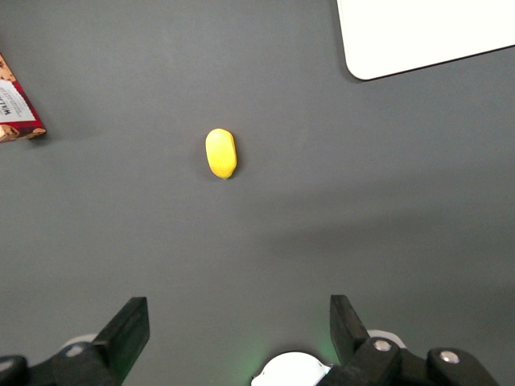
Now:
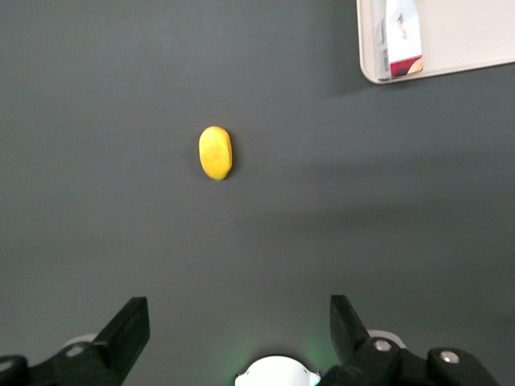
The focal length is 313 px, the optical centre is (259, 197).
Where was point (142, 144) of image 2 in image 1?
[150, 151]
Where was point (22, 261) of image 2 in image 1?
[33, 277]
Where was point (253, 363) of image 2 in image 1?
[268, 362]
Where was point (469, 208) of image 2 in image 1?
[459, 188]
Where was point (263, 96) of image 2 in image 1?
[262, 97]
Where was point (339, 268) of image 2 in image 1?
[344, 257]
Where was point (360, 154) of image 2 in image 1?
[354, 145]
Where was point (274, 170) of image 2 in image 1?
[276, 166]
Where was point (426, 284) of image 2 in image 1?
[429, 265]
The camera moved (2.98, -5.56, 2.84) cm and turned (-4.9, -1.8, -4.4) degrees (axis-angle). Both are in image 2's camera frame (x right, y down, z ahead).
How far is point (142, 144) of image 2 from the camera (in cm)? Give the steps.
Same point in image 1: (150, 151)
Lens distortion: small
Without the rotation = (150, 151) rotated by (4.9, 1.8, 4.4) degrees = (164, 116)
Parallax in y = 116 - 144 = -28 px
Pixels from centre = 116 - 197 = -81 px
Depth = (focal length * move down - pixels from centre * move ahead) / parallax = (313 * (-5.56) - (-81) * 2.84) / (-28) = (-1740.28 - (-230.04)) / (-28) = -1510.24 / (-28) = 53.9 cm
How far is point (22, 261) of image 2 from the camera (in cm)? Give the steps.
Same point in image 1: (33, 277)
Lens distortion: small
Without the rotation = (33, 277) rotated by (4.9, 1.8, 4.4) degrees = (47, 231)
Parallax in y = 231 - 261 = -30 px
Pixels from centre = 231 - 197 = 34 px
Depth = (focal length * move down - pixels from centre * move ahead) / parallax = (313 * (-5.56) - 34 * 2.84) / (-30) = (-1740.28 - 96.56) / (-30) = -1836.84 / (-30) = 61.2 cm
